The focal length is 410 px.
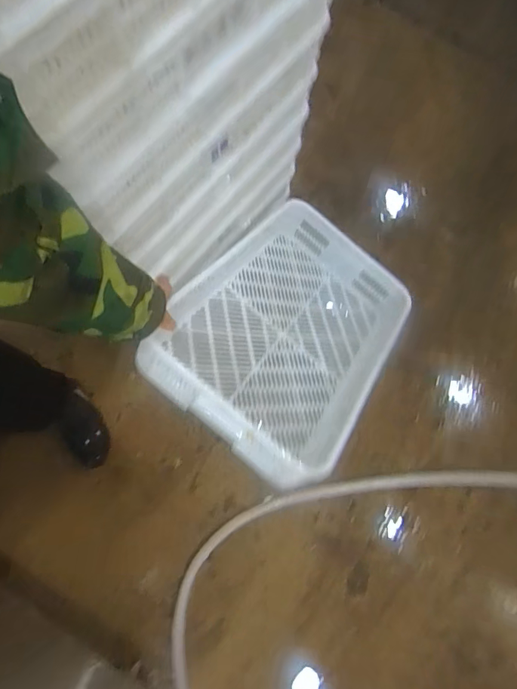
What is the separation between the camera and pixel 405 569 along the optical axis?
41.41 inches

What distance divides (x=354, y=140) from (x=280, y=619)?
1318 millimetres

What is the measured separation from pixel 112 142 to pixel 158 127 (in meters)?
0.065

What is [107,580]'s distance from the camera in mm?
992

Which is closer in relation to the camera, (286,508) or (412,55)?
(286,508)

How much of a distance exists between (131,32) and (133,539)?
102.6 cm

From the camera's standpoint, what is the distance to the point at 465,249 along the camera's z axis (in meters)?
1.378

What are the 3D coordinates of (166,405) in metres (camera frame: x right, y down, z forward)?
(-0.235, 0.156, 1.052)

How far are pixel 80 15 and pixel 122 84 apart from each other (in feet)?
0.274

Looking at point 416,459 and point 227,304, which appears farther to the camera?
point 416,459

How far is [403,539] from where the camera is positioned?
1057mm

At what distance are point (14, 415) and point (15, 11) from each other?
2.692ft

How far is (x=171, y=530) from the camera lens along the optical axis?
103.5 centimetres

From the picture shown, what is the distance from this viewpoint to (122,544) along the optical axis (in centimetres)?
102.5

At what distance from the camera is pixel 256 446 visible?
0.673 metres

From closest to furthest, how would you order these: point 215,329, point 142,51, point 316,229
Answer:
point 142,51, point 215,329, point 316,229

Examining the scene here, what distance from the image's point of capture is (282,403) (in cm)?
80.2

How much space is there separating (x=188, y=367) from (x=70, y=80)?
40.1 centimetres

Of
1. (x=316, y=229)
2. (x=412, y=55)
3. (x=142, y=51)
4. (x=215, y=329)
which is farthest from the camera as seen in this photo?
(x=412, y=55)

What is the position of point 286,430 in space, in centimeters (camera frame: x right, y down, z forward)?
(5.2, 16.2, 77.5)

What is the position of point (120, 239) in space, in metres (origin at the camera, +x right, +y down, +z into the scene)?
(-0.200, -0.151, 0.598)

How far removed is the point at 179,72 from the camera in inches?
18.72

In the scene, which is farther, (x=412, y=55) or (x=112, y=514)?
(x=412, y=55)
